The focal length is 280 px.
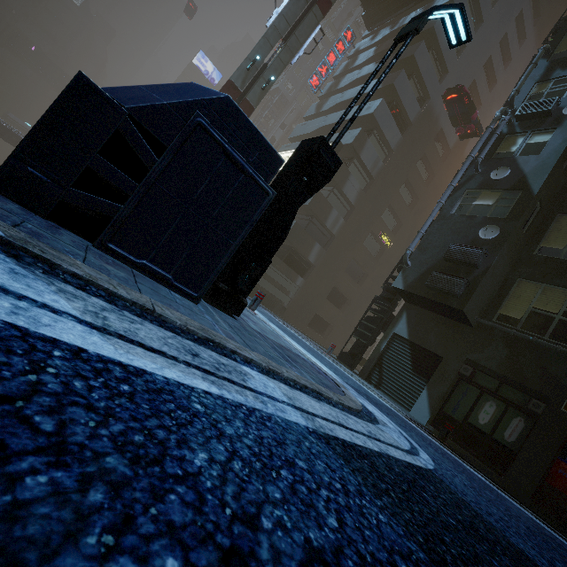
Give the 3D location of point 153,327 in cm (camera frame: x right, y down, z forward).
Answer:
(-82, 28, 178)

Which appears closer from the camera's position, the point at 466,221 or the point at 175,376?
the point at 175,376

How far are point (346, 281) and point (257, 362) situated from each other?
78.8 ft

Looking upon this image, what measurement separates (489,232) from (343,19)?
62191 mm

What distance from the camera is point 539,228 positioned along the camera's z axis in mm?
10922

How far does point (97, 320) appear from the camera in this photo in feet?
4.27

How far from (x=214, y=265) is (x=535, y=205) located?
1258 centimetres

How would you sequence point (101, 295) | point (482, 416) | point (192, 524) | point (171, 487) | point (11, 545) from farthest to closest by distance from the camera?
point (482, 416)
point (101, 295)
point (171, 487)
point (192, 524)
point (11, 545)

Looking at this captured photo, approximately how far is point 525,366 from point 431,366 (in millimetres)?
2865

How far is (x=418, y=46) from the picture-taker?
22.6 metres

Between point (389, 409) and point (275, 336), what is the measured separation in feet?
12.2

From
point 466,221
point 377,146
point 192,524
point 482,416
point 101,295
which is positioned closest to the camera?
point 192,524

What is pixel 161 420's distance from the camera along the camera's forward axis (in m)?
0.93

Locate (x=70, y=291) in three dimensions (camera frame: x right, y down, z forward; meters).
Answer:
(-1.07, 0.04, 1.43)

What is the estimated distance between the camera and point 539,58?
12633 millimetres

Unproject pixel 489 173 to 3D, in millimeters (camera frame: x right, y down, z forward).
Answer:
(8622, -4617, 11867)

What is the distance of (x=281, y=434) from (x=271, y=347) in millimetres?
2562

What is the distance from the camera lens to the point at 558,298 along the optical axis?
952 centimetres

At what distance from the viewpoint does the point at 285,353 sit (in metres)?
4.34

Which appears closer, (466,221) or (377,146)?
(466,221)

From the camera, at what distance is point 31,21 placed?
74125mm

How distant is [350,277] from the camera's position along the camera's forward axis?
25891 millimetres

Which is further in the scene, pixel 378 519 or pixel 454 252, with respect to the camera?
pixel 454 252
